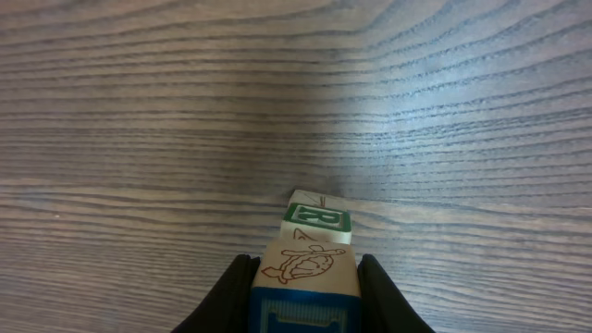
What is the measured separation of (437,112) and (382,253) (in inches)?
3.52

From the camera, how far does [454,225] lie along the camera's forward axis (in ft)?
0.577

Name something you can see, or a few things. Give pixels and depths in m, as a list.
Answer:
- tower (315, 227): 0.126 m

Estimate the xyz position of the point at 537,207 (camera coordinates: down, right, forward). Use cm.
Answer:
(2.3, 13.6, 16.8)

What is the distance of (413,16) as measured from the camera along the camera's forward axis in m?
0.162

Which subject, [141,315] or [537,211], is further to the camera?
[141,315]

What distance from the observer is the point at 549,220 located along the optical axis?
169 mm

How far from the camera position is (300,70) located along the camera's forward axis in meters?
0.175

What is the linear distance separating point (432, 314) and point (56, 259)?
0.860 ft

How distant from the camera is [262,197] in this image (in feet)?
0.620

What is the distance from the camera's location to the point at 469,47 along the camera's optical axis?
0.528ft

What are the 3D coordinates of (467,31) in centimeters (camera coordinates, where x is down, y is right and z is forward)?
(-7.3, 9.2, 16.0)

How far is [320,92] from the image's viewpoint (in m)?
0.175

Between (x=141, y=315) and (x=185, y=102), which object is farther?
(x=141, y=315)

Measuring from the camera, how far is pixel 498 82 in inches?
6.36

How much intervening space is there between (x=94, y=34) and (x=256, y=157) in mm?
129

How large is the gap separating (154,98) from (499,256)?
0.755 feet

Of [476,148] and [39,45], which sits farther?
[39,45]
